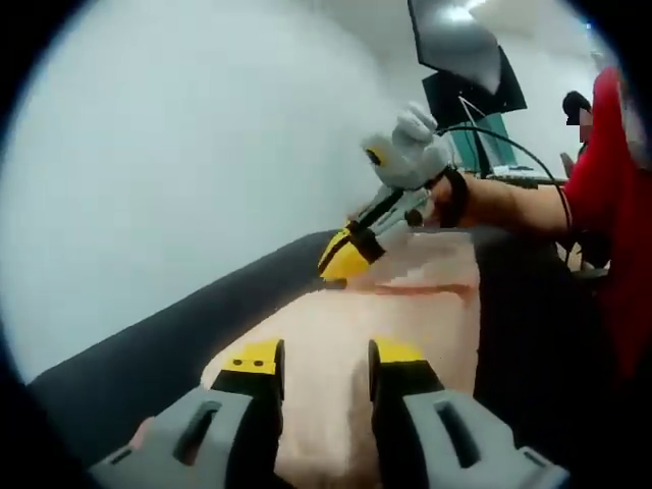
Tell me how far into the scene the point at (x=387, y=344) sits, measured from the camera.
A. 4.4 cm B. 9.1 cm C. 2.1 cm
B. 9.1 cm
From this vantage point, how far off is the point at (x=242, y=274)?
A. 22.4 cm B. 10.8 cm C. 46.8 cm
C. 46.8 cm
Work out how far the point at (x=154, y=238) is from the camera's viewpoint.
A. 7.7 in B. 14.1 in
B. 14.1 in
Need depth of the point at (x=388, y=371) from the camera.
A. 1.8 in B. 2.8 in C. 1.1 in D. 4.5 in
B. 2.8 in
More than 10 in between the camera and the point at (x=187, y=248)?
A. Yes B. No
A. Yes
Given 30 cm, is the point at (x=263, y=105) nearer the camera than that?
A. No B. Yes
A. No
